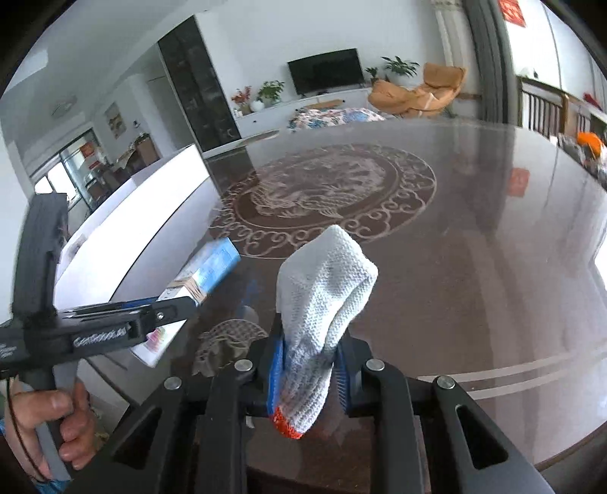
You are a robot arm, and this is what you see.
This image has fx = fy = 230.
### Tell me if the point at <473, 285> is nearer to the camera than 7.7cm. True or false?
False

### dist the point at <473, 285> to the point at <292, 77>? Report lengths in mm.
Approx. 3177mm

